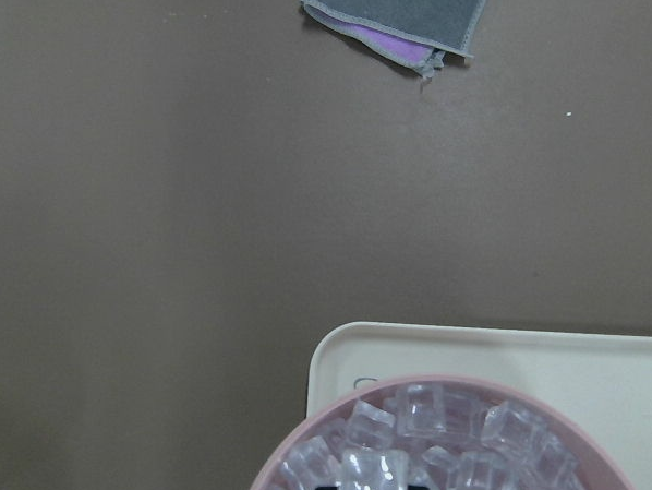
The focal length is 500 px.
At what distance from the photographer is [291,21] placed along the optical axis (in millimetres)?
399

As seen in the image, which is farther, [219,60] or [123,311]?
[219,60]

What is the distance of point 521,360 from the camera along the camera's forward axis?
0.332 metres

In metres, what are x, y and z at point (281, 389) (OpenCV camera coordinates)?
(-0.030, 0.097, 0.341)

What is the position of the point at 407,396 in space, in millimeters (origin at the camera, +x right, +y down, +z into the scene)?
(41, 76, 255)

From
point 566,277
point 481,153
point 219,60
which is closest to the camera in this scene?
point 566,277

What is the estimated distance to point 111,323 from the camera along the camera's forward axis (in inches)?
14.10

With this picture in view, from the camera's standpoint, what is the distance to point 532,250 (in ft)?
1.144

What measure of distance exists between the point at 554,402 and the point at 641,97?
0.751 feet

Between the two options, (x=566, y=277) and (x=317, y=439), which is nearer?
(x=317, y=439)

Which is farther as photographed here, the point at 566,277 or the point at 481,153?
the point at 481,153

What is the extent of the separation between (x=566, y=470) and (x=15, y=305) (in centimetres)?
36.8

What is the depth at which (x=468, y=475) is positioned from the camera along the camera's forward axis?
0.250 metres

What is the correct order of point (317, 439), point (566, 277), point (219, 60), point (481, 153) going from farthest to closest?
point (219, 60) → point (481, 153) → point (566, 277) → point (317, 439)

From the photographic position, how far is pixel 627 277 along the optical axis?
1.115 feet

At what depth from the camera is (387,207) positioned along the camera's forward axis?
1.189ft

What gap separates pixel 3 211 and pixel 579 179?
425 mm

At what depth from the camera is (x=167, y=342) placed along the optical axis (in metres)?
0.353

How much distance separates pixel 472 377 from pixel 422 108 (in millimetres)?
195

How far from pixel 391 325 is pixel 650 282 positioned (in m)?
0.177

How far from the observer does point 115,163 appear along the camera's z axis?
384mm

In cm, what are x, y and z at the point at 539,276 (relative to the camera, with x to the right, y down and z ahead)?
(14.6, 2.2, 34.4)

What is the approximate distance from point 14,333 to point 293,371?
20.3cm
